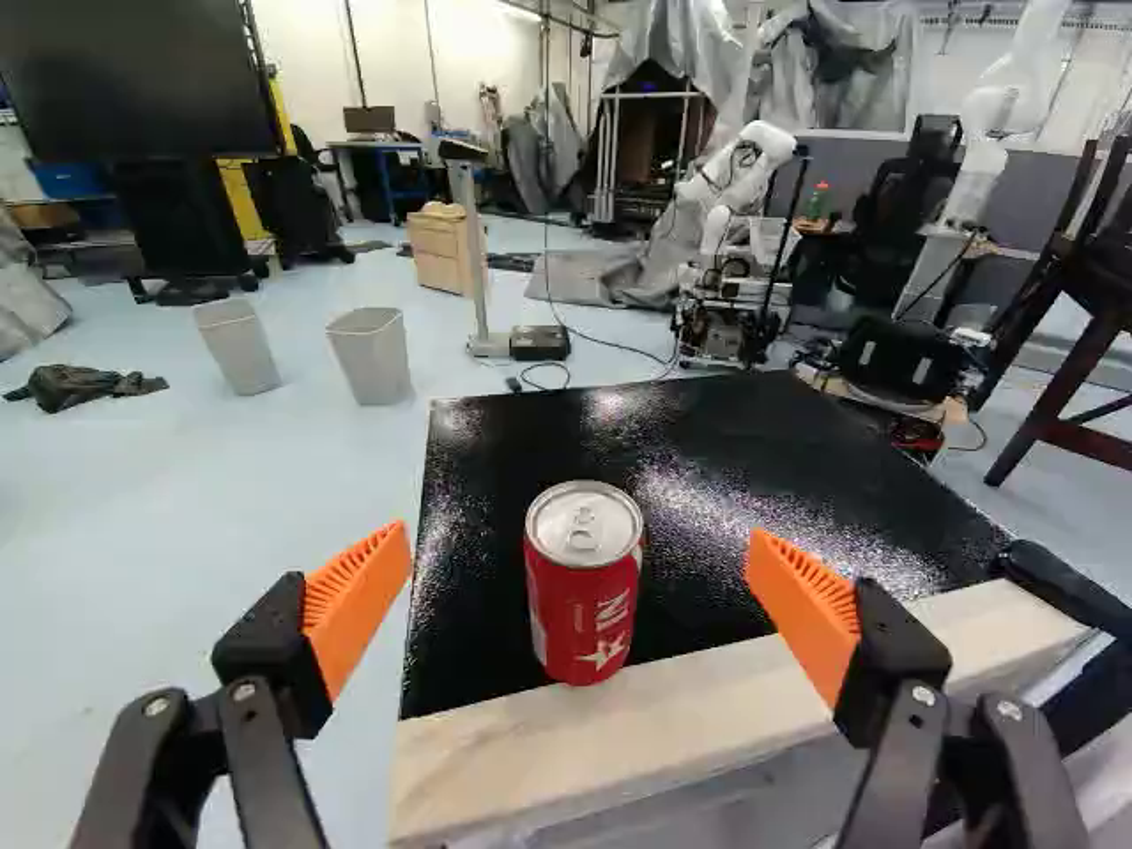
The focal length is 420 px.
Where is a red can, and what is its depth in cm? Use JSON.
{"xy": [584, 540], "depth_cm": 18.8}
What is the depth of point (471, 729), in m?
0.222
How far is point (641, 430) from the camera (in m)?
0.450
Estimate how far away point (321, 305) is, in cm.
315.6
